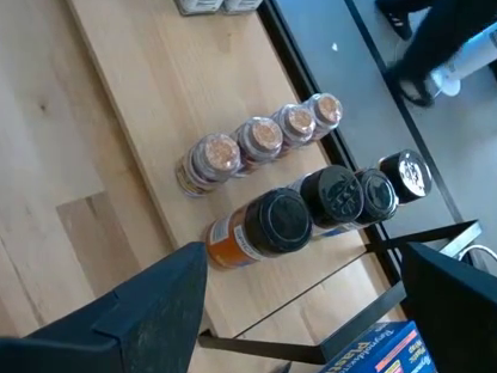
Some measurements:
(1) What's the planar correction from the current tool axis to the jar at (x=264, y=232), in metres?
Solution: Shift 0.015 m to the left and 0.056 m down.
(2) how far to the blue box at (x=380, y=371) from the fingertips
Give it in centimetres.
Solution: Approximately 32.4 cm.
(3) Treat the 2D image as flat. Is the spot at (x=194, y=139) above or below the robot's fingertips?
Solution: In the 2D image, the spot at (x=194, y=139) is above the robot's fingertips.
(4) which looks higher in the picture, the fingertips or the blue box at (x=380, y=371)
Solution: The fingertips are higher in the picture.
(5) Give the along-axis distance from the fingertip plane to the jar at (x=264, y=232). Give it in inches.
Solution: 5.0 in.
